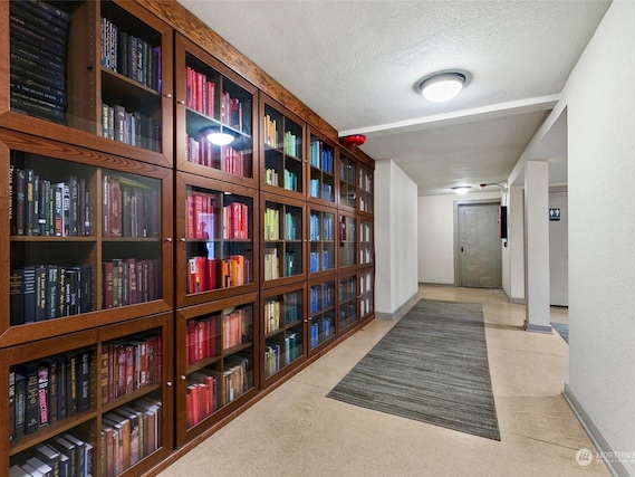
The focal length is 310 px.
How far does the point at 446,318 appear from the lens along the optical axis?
4963 millimetres

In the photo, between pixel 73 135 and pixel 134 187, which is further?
pixel 134 187

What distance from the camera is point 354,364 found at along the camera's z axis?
10.2 ft

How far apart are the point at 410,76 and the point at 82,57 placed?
6.95 feet

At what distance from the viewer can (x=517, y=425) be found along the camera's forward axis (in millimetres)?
2141

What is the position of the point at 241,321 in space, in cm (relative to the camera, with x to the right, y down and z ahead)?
(-55, 60, 223)

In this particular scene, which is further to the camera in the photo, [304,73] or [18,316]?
[304,73]

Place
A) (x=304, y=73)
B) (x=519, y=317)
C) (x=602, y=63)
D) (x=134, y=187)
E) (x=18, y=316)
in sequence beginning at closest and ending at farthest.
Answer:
(x=18, y=316) → (x=134, y=187) → (x=602, y=63) → (x=304, y=73) → (x=519, y=317)

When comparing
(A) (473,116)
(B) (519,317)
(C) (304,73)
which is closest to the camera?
(C) (304,73)

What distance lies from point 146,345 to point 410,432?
168cm

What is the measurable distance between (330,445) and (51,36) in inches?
97.3

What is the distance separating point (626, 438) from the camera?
1.59m

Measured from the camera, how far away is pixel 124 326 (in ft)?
4.72

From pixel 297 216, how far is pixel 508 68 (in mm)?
1975

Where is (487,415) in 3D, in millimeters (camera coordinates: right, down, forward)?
(1177, 1232, 2251)

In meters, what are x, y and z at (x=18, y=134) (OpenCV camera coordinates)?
(-1.10, -0.38, 1.09)

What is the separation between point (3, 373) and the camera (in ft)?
3.43

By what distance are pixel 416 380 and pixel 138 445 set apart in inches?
85.6

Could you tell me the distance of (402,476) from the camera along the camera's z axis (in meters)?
1.64

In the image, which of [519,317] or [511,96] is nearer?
[511,96]

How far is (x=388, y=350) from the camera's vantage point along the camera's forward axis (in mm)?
3536

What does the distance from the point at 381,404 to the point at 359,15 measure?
8.42 ft

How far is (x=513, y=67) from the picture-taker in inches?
92.4
